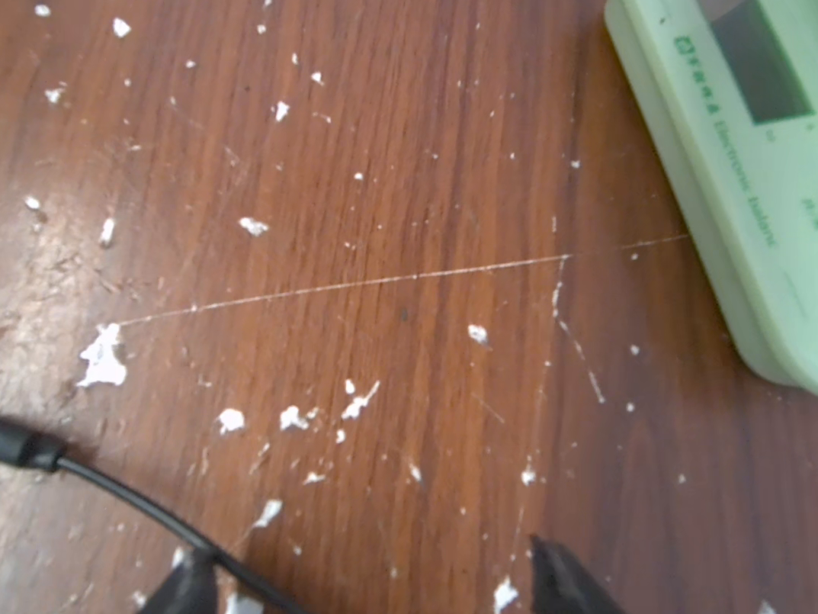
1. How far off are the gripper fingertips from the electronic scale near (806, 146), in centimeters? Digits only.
15.0
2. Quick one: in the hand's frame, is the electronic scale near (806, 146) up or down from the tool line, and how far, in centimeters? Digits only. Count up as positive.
5.9
